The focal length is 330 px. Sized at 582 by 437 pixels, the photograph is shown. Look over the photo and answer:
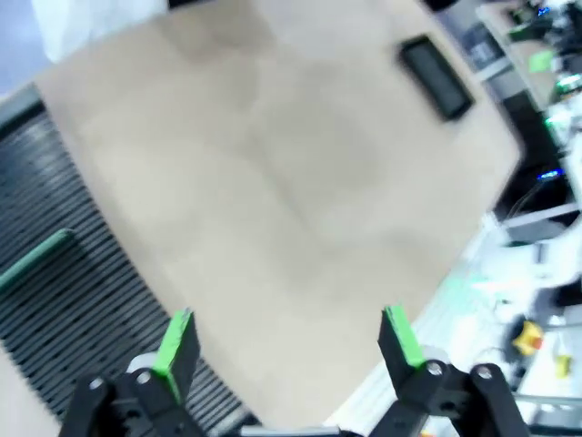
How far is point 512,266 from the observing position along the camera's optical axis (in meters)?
0.696

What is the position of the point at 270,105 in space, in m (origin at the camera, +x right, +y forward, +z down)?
(-0.028, 0.441, -0.166)

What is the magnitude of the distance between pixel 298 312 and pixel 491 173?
56.0cm

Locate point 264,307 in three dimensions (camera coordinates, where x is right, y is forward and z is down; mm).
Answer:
(-31, 377, 98)

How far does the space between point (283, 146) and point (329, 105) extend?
4.60 inches

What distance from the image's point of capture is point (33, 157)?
278 millimetres

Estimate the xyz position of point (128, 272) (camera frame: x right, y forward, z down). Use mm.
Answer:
(-164, 304, 50)

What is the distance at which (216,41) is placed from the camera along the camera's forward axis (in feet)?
1.407

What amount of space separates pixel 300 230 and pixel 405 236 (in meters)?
0.182

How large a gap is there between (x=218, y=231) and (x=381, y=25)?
1.837 feet

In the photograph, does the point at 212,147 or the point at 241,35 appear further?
the point at 241,35

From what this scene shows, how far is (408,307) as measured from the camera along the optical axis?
1.530 ft

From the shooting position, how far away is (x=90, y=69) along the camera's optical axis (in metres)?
0.344

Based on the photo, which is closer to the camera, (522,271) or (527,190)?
(522,271)

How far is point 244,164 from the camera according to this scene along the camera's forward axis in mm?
406

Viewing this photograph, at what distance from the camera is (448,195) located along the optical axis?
56.0 centimetres

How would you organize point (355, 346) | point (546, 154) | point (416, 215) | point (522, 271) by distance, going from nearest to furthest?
point (355, 346) < point (416, 215) < point (522, 271) < point (546, 154)

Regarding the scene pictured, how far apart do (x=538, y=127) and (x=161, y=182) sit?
6.538ft

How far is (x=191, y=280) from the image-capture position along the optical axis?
0.349 metres

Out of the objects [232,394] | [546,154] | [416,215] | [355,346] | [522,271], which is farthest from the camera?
[546,154]

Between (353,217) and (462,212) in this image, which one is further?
(462,212)

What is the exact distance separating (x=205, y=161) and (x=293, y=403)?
0.315m

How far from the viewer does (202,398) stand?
30.0 cm
